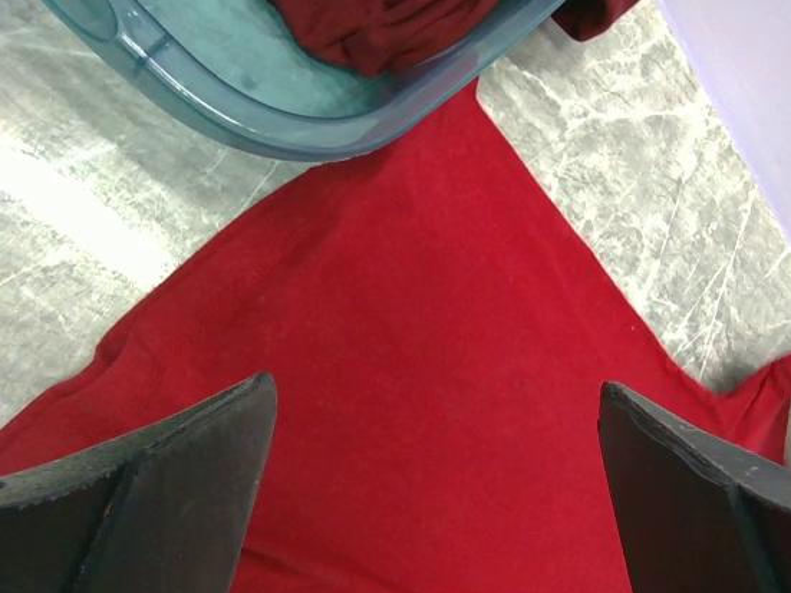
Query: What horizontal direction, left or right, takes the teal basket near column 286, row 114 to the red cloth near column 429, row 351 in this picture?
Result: Right
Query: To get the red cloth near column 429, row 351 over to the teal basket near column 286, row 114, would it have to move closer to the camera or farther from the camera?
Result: Closer
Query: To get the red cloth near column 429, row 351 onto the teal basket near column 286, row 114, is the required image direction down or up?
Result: Up
